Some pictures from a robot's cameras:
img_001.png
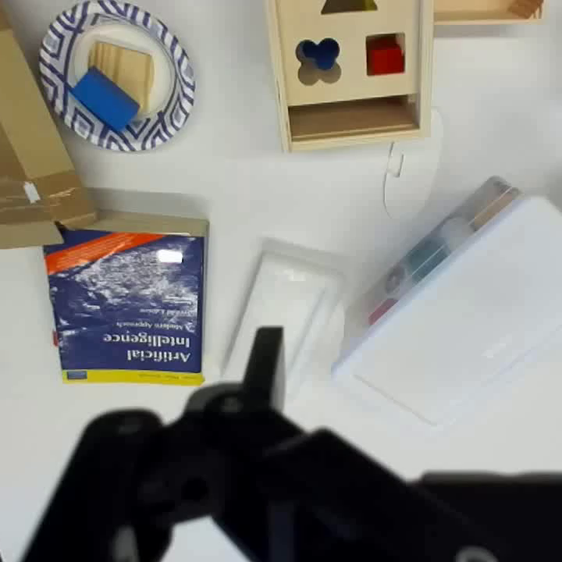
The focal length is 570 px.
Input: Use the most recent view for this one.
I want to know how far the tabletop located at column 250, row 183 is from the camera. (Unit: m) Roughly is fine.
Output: approx. 0.70 m
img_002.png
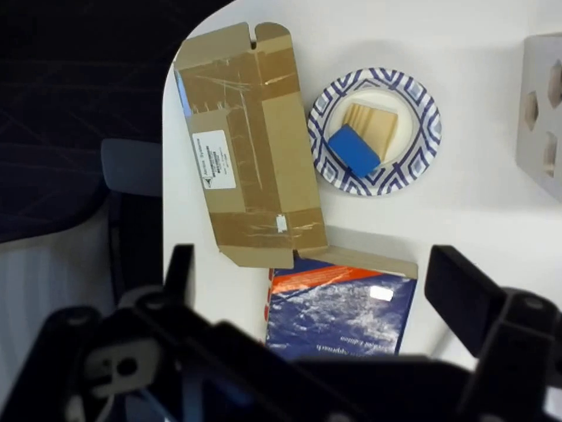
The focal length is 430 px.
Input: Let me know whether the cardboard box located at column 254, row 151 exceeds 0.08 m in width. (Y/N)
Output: Y
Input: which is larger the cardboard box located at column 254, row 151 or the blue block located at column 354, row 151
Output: the cardboard box
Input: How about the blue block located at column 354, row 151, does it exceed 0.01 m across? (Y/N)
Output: Y
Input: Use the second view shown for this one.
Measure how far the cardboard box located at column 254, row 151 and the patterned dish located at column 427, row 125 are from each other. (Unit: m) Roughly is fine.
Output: approx. 0.20 m
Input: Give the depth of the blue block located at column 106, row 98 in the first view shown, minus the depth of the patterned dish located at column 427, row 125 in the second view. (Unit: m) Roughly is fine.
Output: 0.11 m
